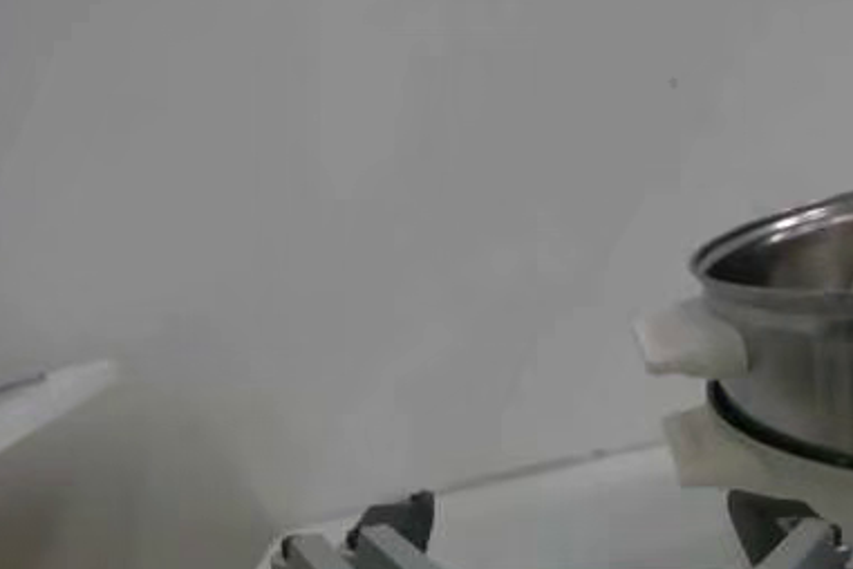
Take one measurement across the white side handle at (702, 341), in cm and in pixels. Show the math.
True span: about 4.3 cm
Opposite edges: (646, 360), (735, 330)
Span in the image = sqrt((735 - 646)^2 + (360 - 330)^2) = 94 px
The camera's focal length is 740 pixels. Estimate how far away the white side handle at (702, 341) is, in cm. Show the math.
Distance from the camera = focal length * true span / span in the image = 740 * 4.3 / 94 = 33.9 cm
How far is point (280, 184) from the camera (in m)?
0.659
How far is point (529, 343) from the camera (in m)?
0.699
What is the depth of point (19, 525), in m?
0.730
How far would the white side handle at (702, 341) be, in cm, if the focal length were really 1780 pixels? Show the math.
Distance from the camera = focal length * true span / span in the image = 1780 * 4.3 / 94 = 81.4 cm
